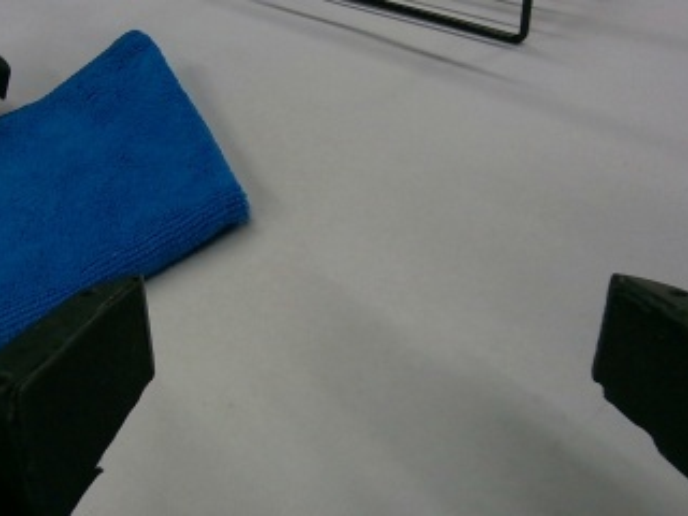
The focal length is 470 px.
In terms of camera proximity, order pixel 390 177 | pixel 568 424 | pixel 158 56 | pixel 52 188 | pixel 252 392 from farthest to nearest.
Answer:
pixel 158 56
pixel 52 188
pixel 390 177
pixel 252 392
pixel 568 424

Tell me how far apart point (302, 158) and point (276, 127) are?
0.029 meters

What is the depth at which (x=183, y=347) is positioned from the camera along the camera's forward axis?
0.161 metres

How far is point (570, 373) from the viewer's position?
0.433 feet

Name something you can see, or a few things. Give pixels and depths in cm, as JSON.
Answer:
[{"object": "cloth", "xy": [35, 235], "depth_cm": 19.5}]

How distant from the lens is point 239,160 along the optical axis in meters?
0.217

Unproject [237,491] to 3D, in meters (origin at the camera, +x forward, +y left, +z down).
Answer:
(0.129, 0.030, 0.065)

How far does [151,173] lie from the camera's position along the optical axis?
204 mm

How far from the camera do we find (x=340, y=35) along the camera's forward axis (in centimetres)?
26.7

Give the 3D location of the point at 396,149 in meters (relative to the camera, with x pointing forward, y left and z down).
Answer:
(0.201, -0.022, -0.047)

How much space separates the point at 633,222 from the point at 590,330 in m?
0.045

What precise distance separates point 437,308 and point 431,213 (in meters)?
0.041

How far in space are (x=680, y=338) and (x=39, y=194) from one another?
0.793 ft

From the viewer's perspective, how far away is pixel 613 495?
0.113 meters

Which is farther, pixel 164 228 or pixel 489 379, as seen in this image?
pixel 164 228

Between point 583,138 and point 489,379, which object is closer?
point 489,379

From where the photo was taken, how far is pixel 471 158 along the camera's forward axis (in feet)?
0.619

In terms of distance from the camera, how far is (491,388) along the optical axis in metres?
0.134
